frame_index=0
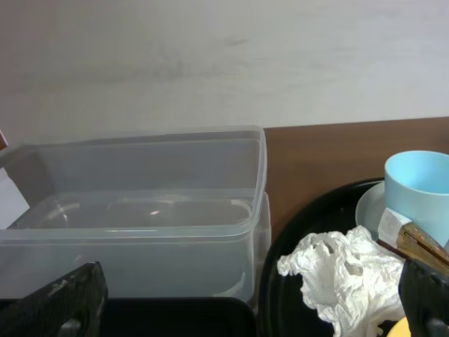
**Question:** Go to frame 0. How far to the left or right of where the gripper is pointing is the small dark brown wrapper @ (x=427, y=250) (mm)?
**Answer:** 144mm right.

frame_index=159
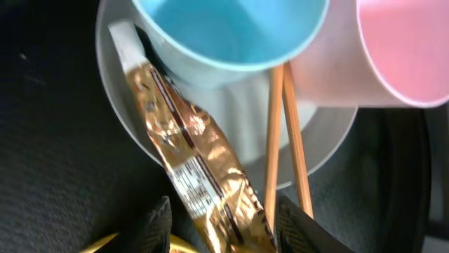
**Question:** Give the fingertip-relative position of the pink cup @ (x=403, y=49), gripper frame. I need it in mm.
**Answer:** 102mm right, 56mm up, 64mm forward.

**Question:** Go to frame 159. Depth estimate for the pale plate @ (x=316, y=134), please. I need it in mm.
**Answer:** 178mm.

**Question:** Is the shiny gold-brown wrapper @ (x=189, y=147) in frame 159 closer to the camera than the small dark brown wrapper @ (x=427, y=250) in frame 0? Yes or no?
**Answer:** Yes.

